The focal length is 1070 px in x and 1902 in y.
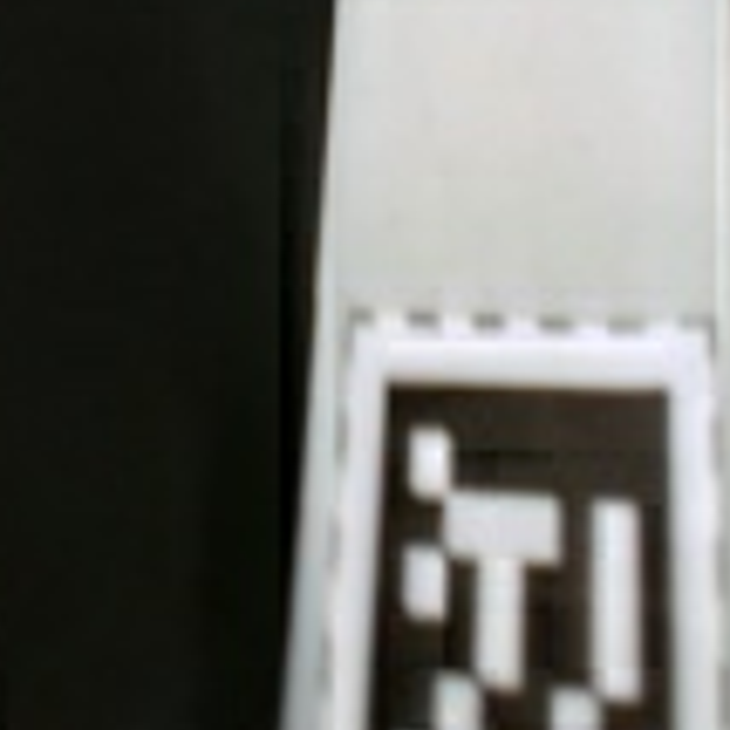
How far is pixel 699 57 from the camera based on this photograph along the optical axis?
0.08 metres

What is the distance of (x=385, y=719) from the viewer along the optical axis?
70mm

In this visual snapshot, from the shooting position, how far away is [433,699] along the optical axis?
70mm

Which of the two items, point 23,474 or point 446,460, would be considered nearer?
point 446,460

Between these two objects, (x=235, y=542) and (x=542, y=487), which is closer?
(x=542, y=487)

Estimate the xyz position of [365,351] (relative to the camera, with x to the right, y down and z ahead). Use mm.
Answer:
(0, -1, 77)

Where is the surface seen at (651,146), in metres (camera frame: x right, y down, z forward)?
(0.021, -0.009, 0.079)

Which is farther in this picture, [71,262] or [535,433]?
[71,262]

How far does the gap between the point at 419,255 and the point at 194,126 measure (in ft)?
0.16

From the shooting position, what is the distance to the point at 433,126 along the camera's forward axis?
0.08 m

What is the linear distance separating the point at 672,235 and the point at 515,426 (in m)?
0.01

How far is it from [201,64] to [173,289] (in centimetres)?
1.7

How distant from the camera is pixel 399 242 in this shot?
7.9cm

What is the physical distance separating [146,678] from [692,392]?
55 mm

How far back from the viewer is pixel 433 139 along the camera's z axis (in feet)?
0.27

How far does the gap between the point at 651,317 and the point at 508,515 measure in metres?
0.01

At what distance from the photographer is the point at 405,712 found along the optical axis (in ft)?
0.23

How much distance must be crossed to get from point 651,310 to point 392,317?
18 millimetres

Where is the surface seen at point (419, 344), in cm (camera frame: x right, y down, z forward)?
(0.4, -0.1, 7.7)

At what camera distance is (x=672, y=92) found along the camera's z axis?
0.08m

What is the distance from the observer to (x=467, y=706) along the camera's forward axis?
0.228 feet
